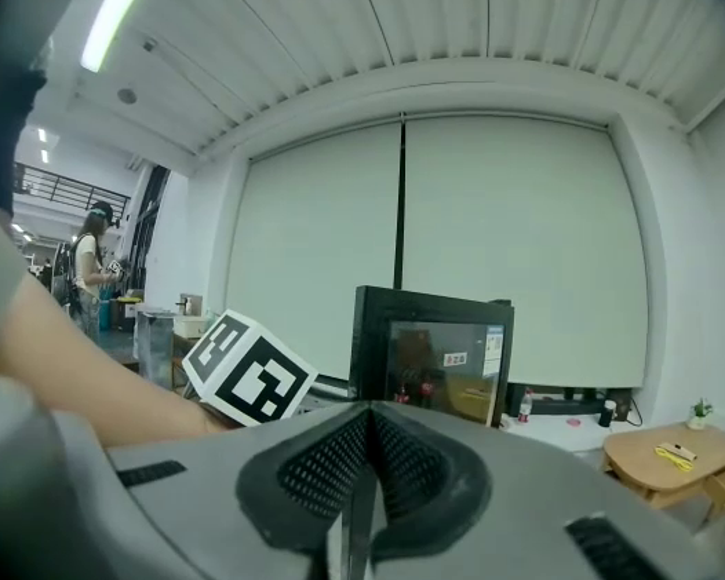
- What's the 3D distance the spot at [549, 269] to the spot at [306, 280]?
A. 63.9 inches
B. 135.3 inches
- A
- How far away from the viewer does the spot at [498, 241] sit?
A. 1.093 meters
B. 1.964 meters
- A
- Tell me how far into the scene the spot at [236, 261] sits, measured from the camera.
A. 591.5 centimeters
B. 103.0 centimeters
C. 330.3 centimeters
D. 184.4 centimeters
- D
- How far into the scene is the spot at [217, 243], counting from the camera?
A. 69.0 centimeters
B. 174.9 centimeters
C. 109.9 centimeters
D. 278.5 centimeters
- B
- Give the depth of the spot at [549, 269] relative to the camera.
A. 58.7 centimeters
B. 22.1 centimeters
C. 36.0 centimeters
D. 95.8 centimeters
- D
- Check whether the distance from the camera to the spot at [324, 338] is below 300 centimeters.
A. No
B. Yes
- B
